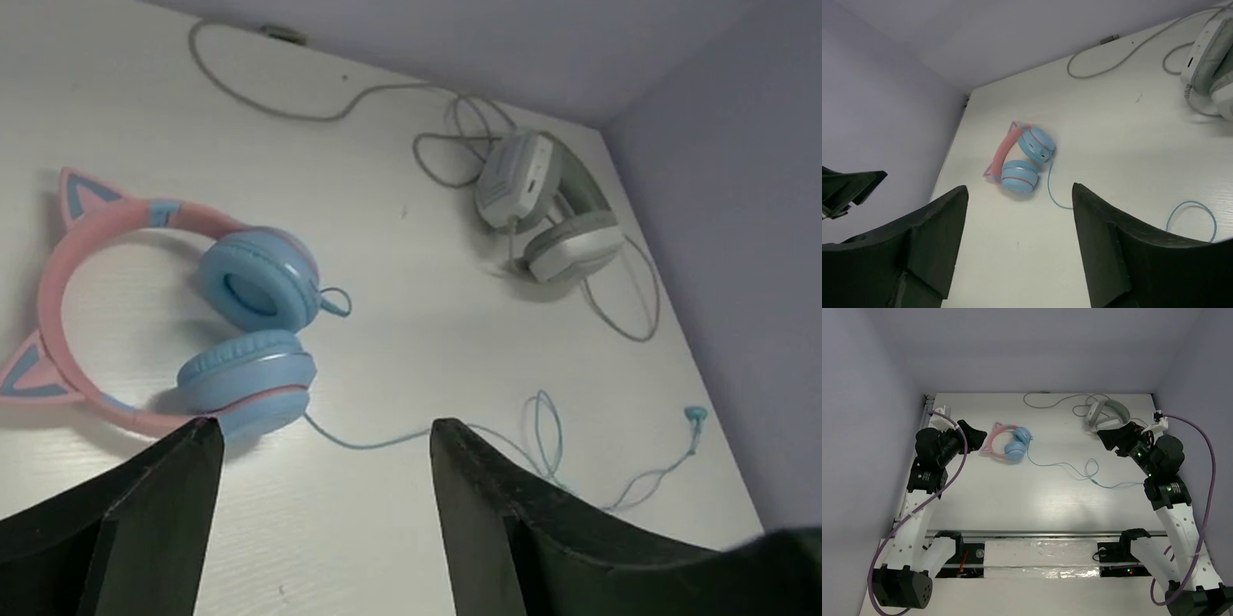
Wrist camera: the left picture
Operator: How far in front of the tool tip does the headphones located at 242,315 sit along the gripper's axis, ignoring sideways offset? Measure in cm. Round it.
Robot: 22 centimetres
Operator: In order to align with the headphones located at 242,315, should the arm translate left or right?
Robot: Left
